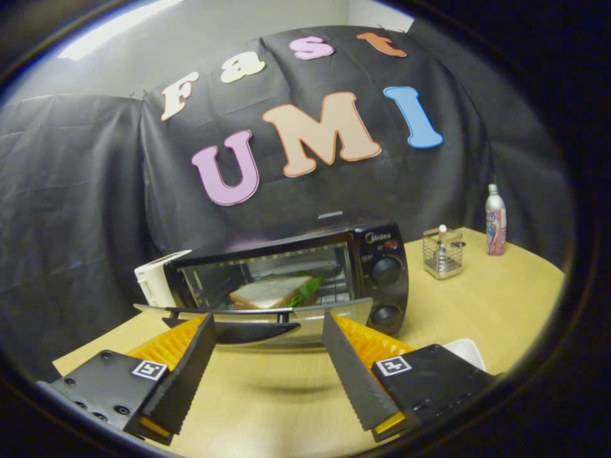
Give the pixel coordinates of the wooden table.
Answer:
(483, 312)

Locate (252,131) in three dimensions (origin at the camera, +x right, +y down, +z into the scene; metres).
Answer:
(-0.188, -0.434, 0.702)

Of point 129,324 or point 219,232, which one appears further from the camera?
point 219,232

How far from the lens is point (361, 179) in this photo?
684 millimetres

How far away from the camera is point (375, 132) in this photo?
637 millimetres

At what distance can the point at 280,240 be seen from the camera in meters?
0.26

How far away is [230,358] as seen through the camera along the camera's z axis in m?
0.27

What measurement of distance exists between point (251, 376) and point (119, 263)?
2.585 feet

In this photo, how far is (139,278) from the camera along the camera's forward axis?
461 millimetres

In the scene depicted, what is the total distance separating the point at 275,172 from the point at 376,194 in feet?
1.20

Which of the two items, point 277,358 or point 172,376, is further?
point 277,358

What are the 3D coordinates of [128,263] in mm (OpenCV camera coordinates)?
(-740, 164, 635)

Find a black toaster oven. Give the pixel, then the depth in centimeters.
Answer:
(368, 254), 22.0 centimeters

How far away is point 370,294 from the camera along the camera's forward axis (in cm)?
22.7

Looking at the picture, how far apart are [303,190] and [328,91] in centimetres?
46.5

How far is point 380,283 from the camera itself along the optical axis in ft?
0.72

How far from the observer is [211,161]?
2.482ft

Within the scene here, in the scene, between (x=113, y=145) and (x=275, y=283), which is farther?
(x=113, y=145)

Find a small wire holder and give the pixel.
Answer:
(442, 254)

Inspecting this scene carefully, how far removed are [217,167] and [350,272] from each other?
0.74 m

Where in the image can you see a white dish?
(467, 351)

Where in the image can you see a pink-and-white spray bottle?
(495, 222)
